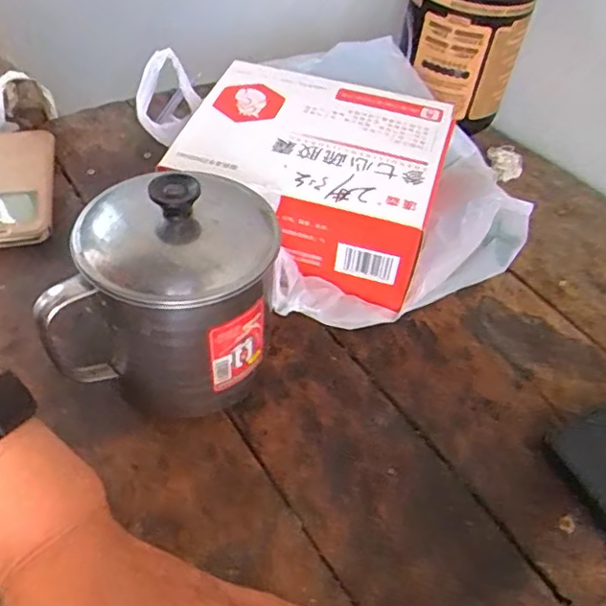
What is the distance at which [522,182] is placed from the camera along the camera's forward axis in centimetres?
54.1

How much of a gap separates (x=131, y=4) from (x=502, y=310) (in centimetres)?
109.9

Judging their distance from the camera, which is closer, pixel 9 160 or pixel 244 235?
pixel 244 235

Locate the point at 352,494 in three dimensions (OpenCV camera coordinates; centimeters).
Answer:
(2.8, 10.8, 34.2)

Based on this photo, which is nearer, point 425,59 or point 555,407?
point 555,407

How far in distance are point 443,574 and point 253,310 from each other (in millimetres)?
170

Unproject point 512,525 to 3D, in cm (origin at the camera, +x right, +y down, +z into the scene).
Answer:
(11.6, 12.3, 33.6)

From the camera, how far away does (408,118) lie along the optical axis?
437mm

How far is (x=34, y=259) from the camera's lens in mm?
451

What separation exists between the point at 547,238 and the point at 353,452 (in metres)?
0.255

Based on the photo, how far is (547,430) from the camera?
1.220ft

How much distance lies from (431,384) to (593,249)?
0.200 metres

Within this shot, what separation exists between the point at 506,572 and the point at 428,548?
4.2cm

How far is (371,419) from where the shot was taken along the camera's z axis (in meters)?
0.377

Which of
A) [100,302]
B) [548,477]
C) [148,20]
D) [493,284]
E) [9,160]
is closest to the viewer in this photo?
[100,302]

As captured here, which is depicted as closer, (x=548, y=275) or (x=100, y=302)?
(x=100, y=302)

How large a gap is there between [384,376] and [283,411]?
7.1 cm

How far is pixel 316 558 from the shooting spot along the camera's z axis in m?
0.318

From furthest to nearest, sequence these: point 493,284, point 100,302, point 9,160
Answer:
point 9,160
point 493,284
point 100,302

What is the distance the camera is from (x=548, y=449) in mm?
363

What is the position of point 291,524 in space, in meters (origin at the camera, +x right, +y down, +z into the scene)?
(-0.006, 0.120, 0.329)

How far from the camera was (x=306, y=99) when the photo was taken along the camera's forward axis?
1.471 feet

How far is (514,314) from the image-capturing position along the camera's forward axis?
17.30 inches
